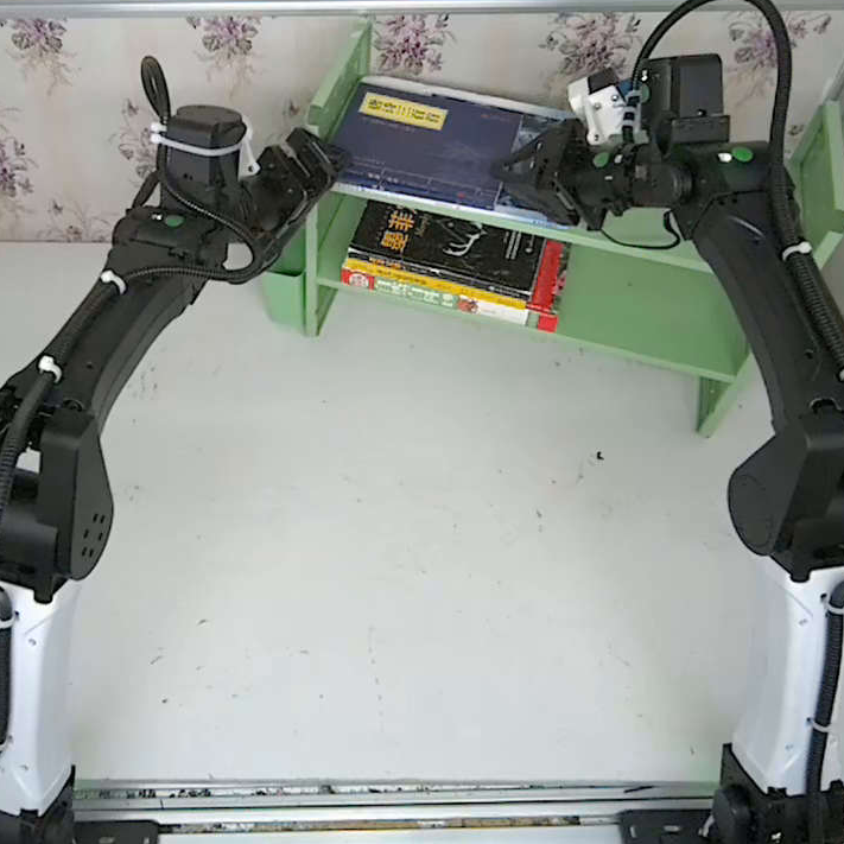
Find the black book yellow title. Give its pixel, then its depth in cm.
(420, 240), 99.6 cm
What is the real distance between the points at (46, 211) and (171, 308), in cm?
64.3
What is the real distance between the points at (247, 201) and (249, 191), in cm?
1.3
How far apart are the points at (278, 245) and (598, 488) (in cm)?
46.2
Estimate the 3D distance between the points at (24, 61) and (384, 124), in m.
0.486
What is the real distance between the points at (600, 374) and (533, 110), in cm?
34.8
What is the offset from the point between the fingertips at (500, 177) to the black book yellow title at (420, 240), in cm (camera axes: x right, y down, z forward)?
-7.0, 5.3, 11.1
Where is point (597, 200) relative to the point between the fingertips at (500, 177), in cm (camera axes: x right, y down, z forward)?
7.0, 3.7, -9.5
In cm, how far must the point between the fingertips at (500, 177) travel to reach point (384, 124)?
14.6
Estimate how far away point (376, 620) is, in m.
0.890
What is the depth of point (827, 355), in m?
0.572
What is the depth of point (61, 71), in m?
1.109
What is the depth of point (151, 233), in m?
0.705
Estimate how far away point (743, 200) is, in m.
0.641
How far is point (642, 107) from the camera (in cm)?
74.3
